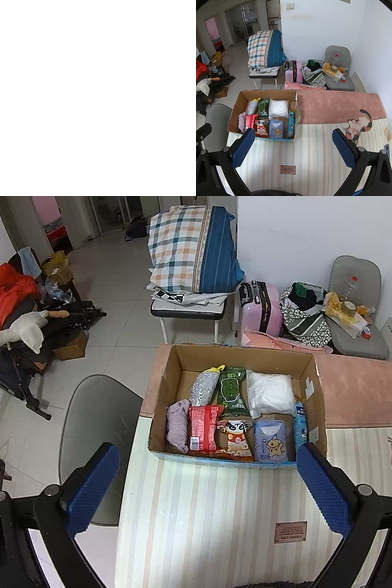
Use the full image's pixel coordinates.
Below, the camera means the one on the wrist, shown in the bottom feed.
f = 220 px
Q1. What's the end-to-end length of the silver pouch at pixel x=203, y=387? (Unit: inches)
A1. approximately 3.9 in

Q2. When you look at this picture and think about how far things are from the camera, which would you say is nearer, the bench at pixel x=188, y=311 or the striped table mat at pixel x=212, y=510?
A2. the striped table mat

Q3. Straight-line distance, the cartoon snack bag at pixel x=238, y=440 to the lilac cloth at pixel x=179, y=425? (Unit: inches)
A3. approximately 5.0 in

